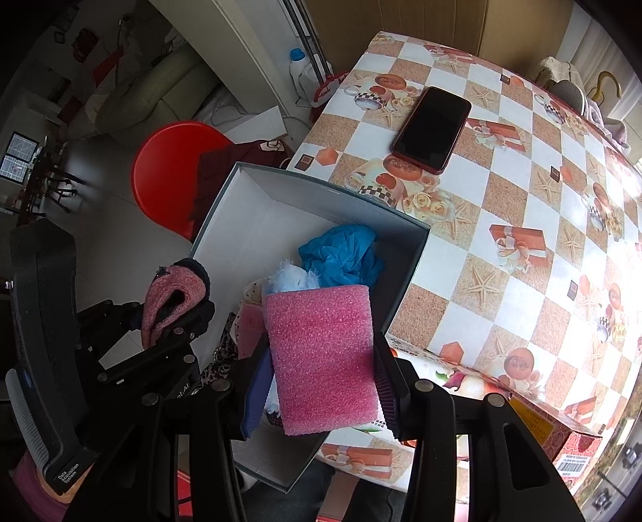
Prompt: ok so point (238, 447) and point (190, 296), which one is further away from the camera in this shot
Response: point (238, 447)

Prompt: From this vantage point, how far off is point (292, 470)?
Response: Roughly 20.8 cm.

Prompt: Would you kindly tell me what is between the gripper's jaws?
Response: A pink foam block

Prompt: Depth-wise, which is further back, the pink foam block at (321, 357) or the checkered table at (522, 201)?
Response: The checkered table.

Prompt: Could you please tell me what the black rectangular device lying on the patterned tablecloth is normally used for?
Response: It is normally used for making calls, sending messages and running apps.

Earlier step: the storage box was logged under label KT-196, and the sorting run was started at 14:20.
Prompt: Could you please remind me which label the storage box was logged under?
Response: KT-196

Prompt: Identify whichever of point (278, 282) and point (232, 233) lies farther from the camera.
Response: Point (232, 233) is further.

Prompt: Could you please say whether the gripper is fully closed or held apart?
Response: Held apart, partly open

